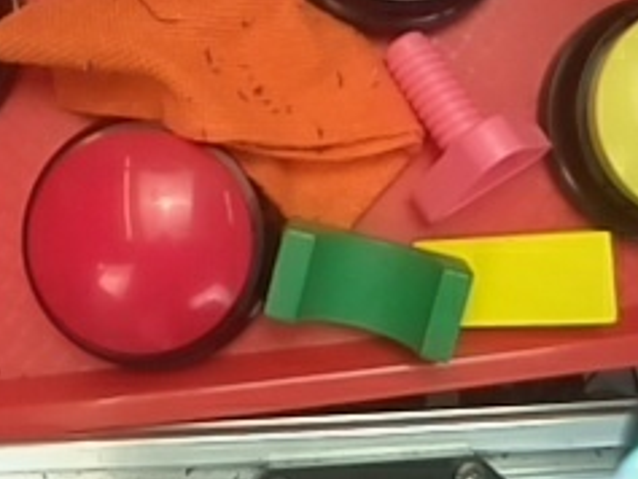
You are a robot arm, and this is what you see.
1. please estimate depth for the red button at (141,238)
~27.0 centimeters.
2. Width across the red button at (141,238), please.
~7.9 centimeters.
3. Please estimate how far the green block at (372,283) lies from the red button at (141,238).
~7.3 centimeters.
4. From where this photo was taken, how far away is the pink bolt at (456,125)?
~28.5 centimeters.
5. What's the length of the vector from the yellow block at (537,278) to the pink bolt at (456,125)?
~5.8 centimeters.
